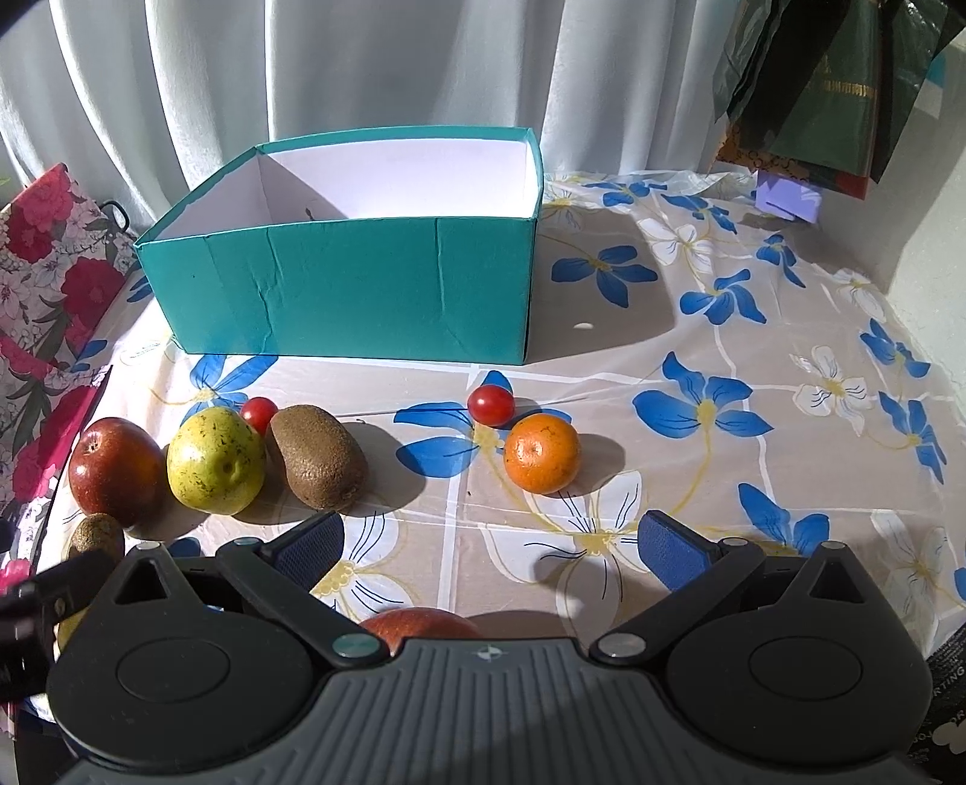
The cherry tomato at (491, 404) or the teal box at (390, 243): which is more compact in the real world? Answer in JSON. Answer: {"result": "cherry tomato"}
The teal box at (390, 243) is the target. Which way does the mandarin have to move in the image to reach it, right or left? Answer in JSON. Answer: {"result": "left"}
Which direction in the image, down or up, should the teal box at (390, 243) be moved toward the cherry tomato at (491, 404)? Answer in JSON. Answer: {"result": "down"}
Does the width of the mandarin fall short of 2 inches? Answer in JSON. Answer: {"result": true}
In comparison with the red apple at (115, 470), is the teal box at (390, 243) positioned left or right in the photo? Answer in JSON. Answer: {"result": "right"}
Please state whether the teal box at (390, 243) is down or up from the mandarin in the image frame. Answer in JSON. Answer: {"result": "up"}
